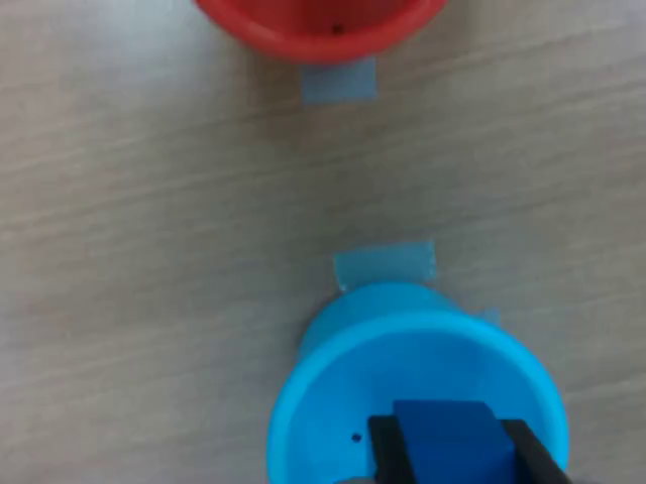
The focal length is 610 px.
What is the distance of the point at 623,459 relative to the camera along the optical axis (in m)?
0.29

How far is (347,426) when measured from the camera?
0.28 m

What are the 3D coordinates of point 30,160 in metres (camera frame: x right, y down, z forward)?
(-0.121, -0.034, 0.258)

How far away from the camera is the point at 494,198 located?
0.871 feet

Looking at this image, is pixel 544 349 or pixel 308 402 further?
pixel 544 349

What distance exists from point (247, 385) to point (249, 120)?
0.12 meters

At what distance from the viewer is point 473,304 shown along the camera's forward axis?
0.899 feet

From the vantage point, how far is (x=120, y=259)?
0.27 metres

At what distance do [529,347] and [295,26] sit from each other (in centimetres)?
17.1

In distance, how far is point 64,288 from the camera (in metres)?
0.27

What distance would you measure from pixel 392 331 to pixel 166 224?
11.8cm

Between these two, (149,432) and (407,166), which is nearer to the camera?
(407,166)

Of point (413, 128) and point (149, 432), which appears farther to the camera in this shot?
point (149, 432)

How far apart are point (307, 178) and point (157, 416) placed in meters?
0.13

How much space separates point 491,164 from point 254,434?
6.29 inches

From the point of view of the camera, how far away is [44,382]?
10.91 inches

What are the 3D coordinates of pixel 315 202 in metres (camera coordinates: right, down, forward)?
(-0.003, -0.018, 0.264)

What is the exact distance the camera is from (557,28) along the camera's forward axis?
0.25 metres

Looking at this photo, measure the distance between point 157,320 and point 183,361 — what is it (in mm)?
22

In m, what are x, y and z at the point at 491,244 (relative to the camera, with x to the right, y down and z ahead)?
(0.074, 0.000, 0.269)

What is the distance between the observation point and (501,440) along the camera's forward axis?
0.15 metres
